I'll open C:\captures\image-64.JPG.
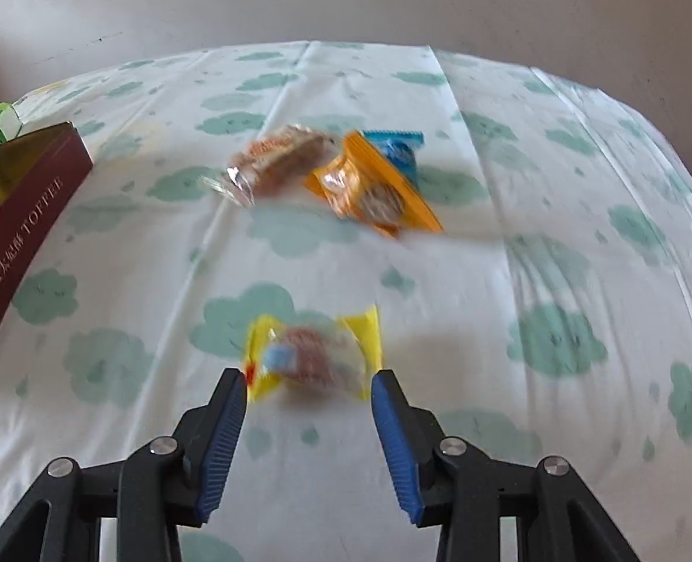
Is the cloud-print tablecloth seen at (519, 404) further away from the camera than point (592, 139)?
No.
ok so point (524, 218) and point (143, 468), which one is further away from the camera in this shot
Point (524, 218).
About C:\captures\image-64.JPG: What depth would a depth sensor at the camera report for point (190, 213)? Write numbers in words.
Twenty-two centimetres.
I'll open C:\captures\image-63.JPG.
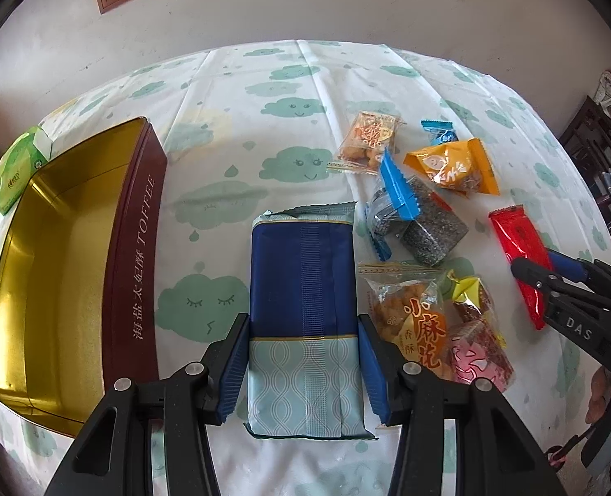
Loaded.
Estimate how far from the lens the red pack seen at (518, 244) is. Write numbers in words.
Sixteen centimetres.
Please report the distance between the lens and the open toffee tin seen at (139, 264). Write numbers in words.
Thirteen centimetres.
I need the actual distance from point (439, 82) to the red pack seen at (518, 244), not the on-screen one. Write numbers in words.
Thirty-two centimetres.
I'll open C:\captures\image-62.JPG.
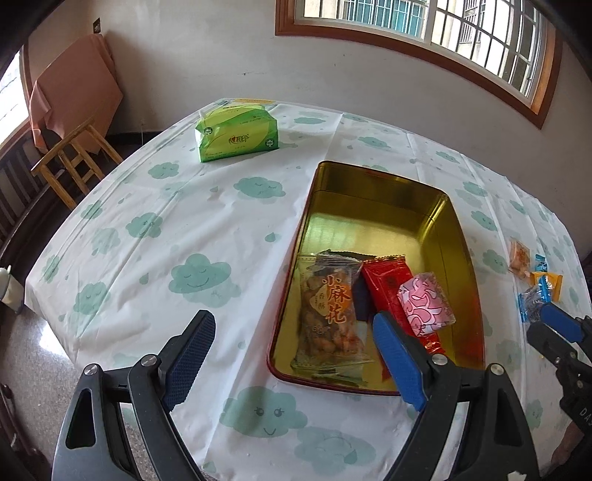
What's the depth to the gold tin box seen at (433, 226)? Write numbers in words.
Twenty-seven centimetres.
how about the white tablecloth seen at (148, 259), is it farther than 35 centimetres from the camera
No.
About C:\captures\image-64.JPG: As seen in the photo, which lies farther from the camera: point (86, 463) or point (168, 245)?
Point (168, 245).
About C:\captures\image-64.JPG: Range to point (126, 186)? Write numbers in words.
Twenty-four centimetres.
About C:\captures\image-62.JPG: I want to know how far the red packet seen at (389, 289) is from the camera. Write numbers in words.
Nineteen centimetres.
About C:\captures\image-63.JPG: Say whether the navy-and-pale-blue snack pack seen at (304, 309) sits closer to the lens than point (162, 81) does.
Yes.
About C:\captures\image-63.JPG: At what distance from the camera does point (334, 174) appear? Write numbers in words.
Twenty centimetres.
